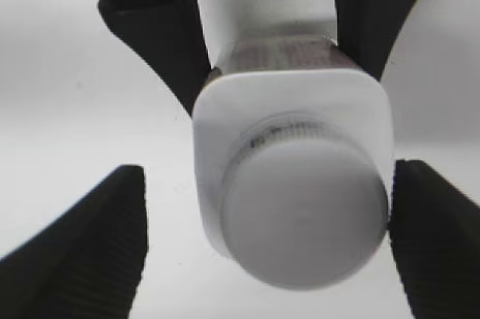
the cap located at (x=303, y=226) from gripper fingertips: 0.5 in.
